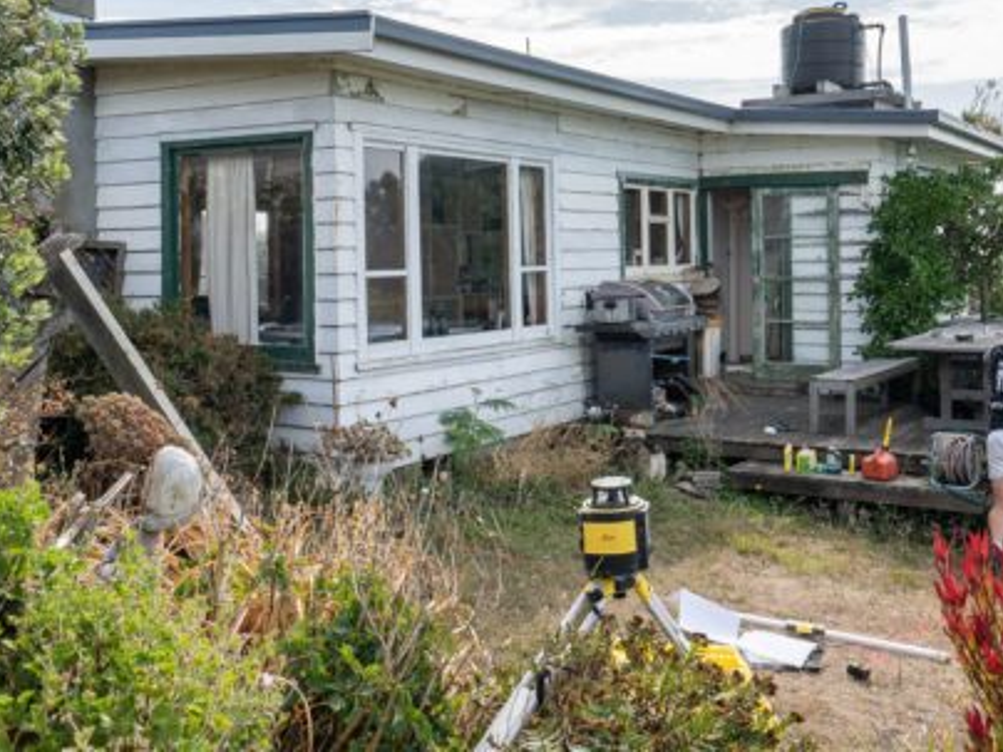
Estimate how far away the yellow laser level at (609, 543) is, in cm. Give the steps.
Edges: (615, 475), (617, 596)
Physical size ≈ 37.6 cm
Size in the image = √((617 - 615)² + (596 - 475)²) = 121 px
Focal length ≈ 1010 px
Depth = focal length · physical size / size in the image = 1010 · 37.6 / 121 = 313.9 cm
